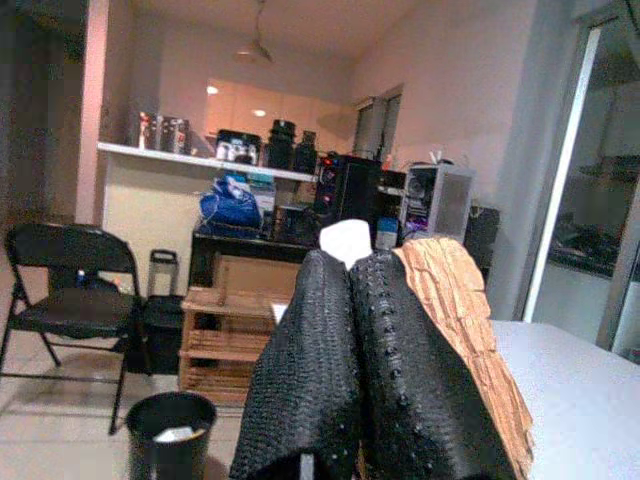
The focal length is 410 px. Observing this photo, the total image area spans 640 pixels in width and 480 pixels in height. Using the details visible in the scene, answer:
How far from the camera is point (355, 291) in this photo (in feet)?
0.269

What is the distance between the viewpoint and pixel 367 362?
2.53 inches

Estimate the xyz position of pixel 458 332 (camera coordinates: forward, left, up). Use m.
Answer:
(0.130, -0.045, -0.031)

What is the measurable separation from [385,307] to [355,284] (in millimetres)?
14

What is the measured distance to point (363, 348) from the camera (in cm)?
6.7

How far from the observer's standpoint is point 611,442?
1.679 ft

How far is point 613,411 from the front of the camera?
23.57 inches

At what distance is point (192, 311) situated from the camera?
1.440 meters

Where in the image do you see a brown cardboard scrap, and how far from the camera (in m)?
(455, 310), 0.129 m

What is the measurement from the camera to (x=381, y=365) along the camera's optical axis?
0.062 meters

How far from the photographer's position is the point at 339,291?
81 millimetres

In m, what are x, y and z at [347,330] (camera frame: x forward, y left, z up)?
(0.069, -0.005, -0.016)

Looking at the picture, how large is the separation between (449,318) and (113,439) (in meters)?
1.497
